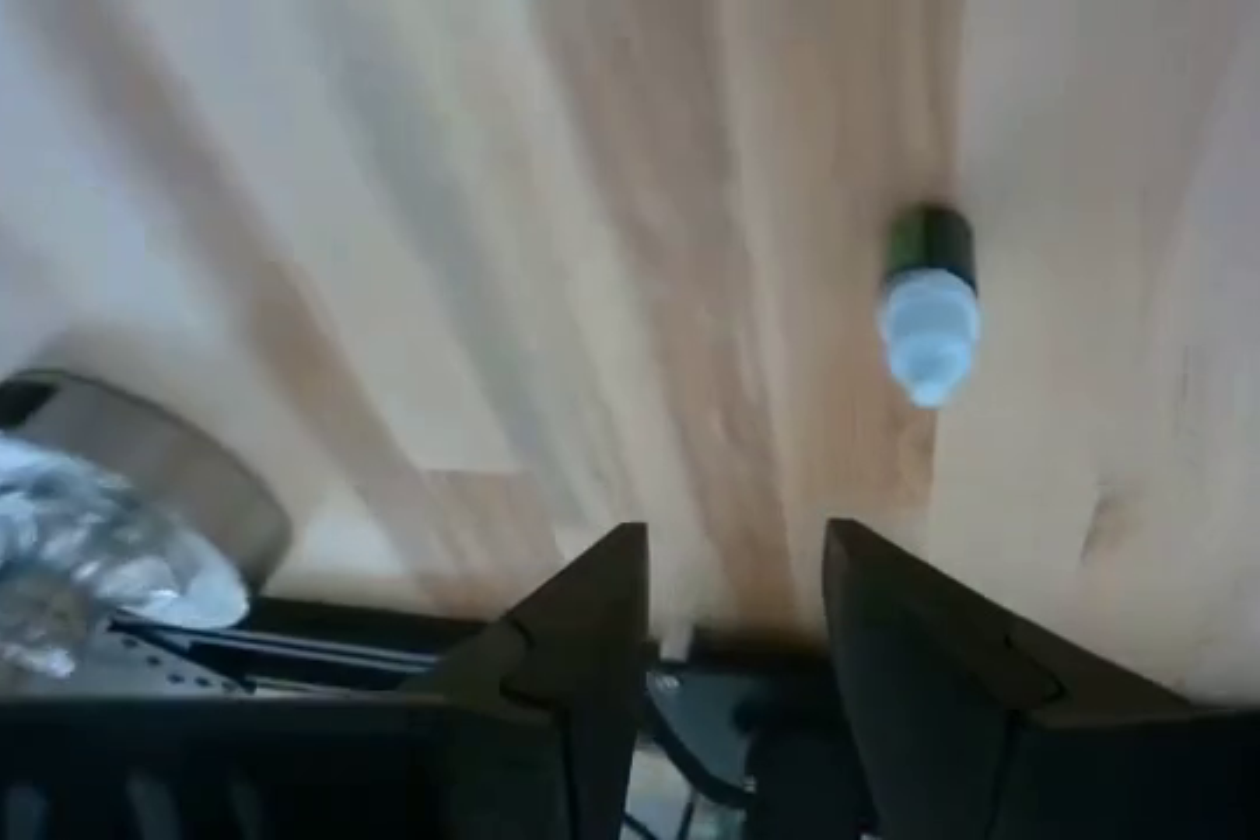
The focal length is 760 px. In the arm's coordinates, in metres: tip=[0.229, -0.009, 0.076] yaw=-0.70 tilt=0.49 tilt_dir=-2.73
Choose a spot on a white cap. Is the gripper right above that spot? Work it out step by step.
White cap: at (929, 311)
Spot straight below the gripper: (811, 229)
Offset right in the picture ≈ 0.026 m
Offset up in the picture ≈ 0.001 m
Picture right, in the arm's axes = (cos(yaw), sin(yaw)) = (cos(-0.70), sin(-0.70)) = (0.765, -0.644)
Picture up, in the arm's axes = (-sin(yaw), cos(yaw)) = (0.644, 0.765)
Move = offset right × picture right + offset up × picture up = 0.026 × (0.765, -0.644) + 0.001 × (0.644, 0.765) = (0.021, -0.016) m
Target = tip + move = (0.229, -0.009) + (0.021, -0.016) = (0.250, -0.025) m
Distance to move = √(0.021² + (-0.016)²) = 0.026 m
Lined up (within 0.02 m)? 0.026 ≥ 0.02, so no
